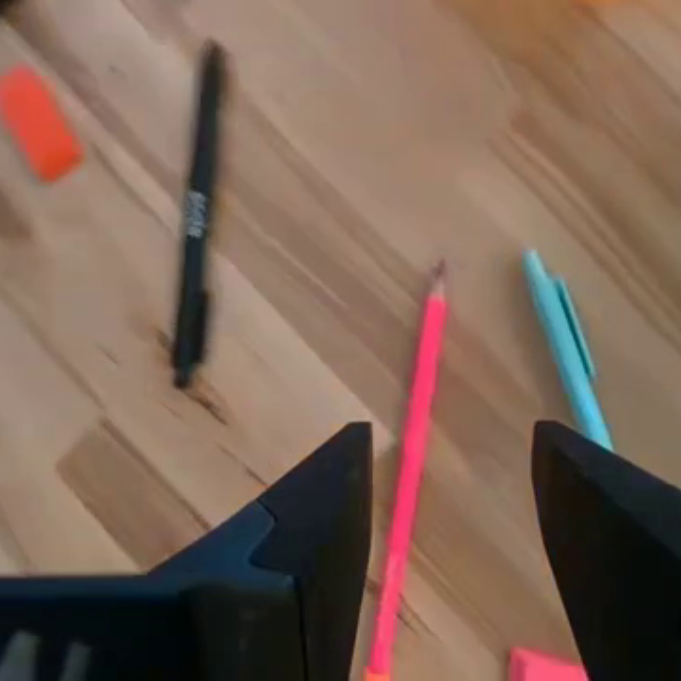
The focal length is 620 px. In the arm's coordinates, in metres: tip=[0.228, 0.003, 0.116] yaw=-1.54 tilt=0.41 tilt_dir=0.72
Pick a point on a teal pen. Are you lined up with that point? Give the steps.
Teal pen: pixel (564, 350)
Spot straight below the gripper: (520, 376)
Gap right in the picture ≈ 0.016 m
Gap up in the picture ≈ 0.011 m
Picture right, in the arm's axes = (cos(yaw), sin(yaw)) = (cos(-1.54), sin(-1.54)) = (0.031, -1.000)
Picture up, in the arm's axes = (-sin(yaw), cos(yaw)) = (1.000, 0.031)
Move = gap right * picture right + gap up * picture up = 0.016 * (0.031, -1.000) + 0.011 * (1.000, 0.031) = (0.011, -0.016) m
Target = tip + move = (0.228, 0.003) + (0.011, -0.016) = (0.239, -0.013) m
Distance to move = sqrt(0.011^2 + (-0.016)^2) = 0.019 m
Lined up (within 0.02 m)? 0.019 < 0.02, so yes
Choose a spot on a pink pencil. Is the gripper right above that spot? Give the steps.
Pink pencil: pixel (415, 436)
Spot straight below the gripper: (520, 376)
Gap right in the picture ≈ -0.041 m
Gap up in the picture ≈ -0.025 m
Picture right, in the arm's axes = (cos(yaw), sin(yaw)) = (cos(-1.54), sin(-1.54)) = (0.031, -1.000)
Picture up, in the arm's axes = (-sin(yaw), cos(yaw)) = (1.000, 0.031)
Move = gap right * picture right + gap up * picture up = -0.041 * (0.031, -1.000) + (-0.025) * (1.000, 0.031) = (-0.026, 0.040) m
Target = tip + move = (0.228, 0.003) + (-0.026, 0.040) = (0.202, 0.043) m
Distance to move = sqrt((-0.026)^2 + 0.040^2) = 0.048 m
Lined up (within 0.02 m)? 0.048 >= 0.02, so no
